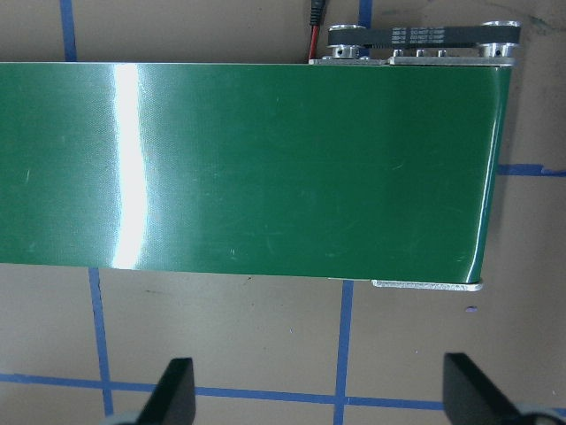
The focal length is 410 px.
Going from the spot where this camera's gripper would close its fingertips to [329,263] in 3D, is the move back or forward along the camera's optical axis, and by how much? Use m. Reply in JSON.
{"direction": "forward", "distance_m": 0.141}

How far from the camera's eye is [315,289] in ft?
1.263

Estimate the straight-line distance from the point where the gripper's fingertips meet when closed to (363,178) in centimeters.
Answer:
15.7

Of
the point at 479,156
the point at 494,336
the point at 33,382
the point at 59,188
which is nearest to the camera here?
the point at 479,156

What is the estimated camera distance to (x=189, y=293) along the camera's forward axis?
39.5cm

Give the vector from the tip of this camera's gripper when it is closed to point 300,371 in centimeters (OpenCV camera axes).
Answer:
(0.2, 10.1, 24.9)

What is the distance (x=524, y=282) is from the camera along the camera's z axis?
0.369 metres

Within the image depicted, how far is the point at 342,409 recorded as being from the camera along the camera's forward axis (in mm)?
417

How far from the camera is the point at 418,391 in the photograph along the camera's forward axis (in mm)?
406

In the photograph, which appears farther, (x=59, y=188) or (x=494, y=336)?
(x=494, y=336)

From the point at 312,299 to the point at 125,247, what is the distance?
6.91 inches

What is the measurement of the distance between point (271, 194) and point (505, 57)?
0.177 meters

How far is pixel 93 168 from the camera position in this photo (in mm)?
298

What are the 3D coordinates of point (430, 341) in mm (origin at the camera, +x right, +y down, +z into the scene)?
(136, 125, 391)

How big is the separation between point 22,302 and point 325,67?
0.374 m

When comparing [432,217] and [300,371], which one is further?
[300,371]

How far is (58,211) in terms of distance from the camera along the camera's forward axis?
1.008 ft

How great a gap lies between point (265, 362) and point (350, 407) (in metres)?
0.099

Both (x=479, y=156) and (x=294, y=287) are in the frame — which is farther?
(x=294, y=287)

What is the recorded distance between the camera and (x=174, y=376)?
128mm

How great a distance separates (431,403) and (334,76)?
1.093ft

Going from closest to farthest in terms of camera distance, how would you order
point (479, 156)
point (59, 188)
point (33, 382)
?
1. point (479, 156)
2. point (59, 188)
3. point (33, 382)

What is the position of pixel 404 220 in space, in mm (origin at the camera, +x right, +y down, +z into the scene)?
(83, 7, 291)

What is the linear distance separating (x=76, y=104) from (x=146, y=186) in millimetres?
74

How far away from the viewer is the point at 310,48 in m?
0.324

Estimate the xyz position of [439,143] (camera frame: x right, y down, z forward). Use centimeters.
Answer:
(10.3, -4.5, 27.8)

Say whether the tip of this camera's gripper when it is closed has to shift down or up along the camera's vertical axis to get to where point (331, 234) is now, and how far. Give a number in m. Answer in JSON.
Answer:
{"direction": "up", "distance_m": 0.043}
